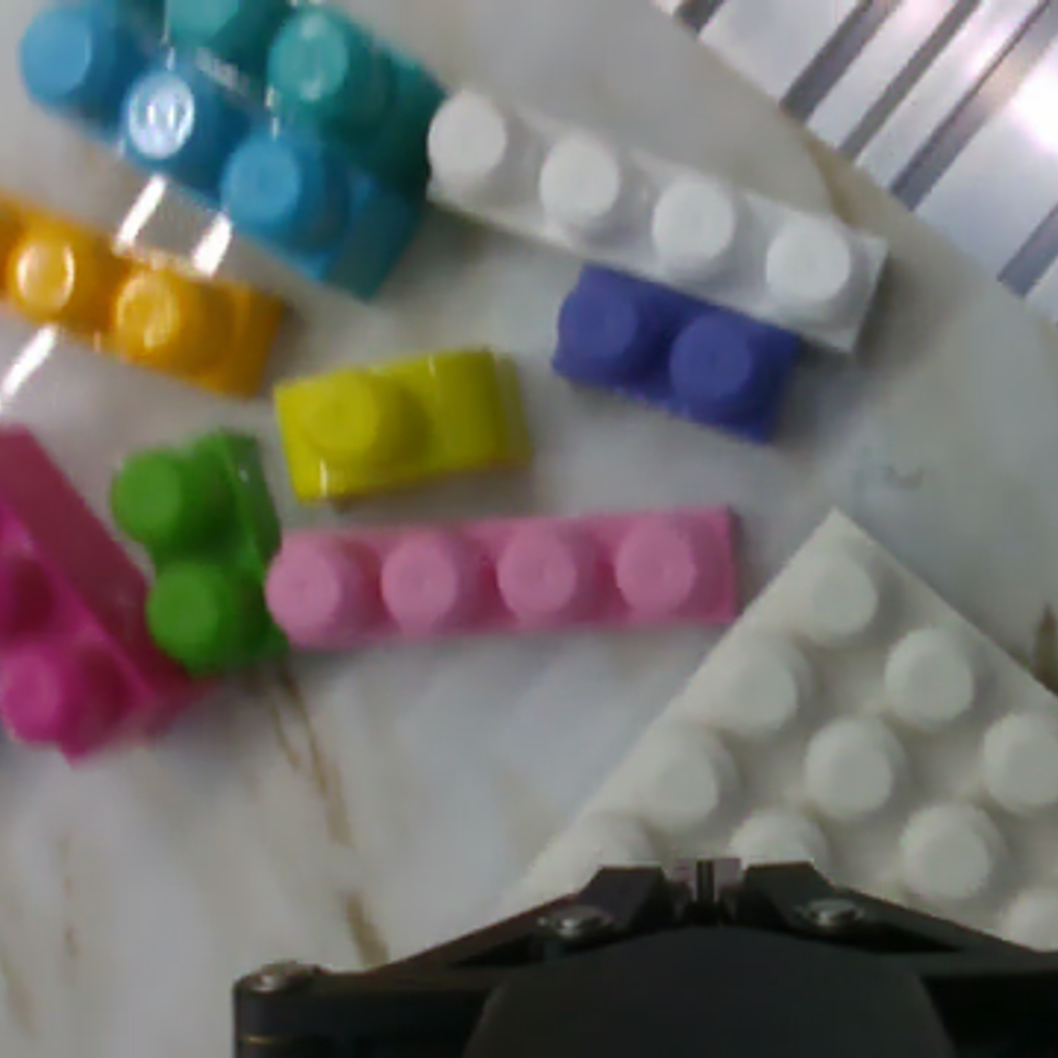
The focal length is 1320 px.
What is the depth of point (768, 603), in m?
0.35
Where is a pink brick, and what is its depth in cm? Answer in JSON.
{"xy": [606, 571], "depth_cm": 35.6}
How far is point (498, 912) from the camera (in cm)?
36.7
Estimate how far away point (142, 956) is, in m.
0.40
